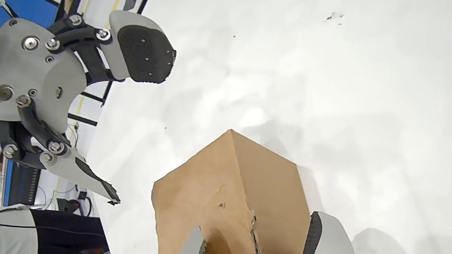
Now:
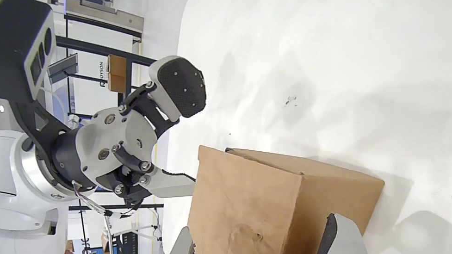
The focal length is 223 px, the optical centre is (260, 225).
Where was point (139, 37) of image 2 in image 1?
out of view
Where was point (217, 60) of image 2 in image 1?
out of view
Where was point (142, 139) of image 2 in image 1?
moved
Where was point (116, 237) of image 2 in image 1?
hidden
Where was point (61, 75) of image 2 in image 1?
out of view
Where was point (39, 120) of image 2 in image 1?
out of view
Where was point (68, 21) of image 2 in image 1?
out of view
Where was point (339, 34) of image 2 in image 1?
out of view
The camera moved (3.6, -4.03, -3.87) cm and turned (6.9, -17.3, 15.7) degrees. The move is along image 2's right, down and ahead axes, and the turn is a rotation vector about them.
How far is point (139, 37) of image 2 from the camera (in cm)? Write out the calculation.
Match in image 1: out of view, so can't triangulate
Depth ≈ 327.3 cm
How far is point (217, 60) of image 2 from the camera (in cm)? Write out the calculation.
Match in image 1: out of view, so can't triangulate
Depth ≈ 31.3 cm
